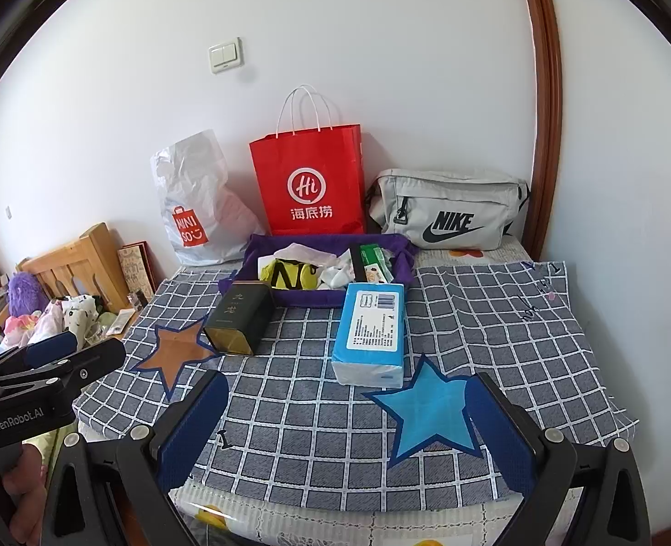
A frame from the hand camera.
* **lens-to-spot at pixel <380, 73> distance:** 0.54 metres.
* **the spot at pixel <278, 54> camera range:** 0.52 metres.
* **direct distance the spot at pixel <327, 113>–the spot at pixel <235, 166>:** 0.28 metres.
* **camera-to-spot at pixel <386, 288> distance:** 0.43 metres.
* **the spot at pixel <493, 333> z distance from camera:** 0.39 metres.
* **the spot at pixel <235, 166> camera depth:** 0.70 metres.
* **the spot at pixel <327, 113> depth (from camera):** 0.61 metres.
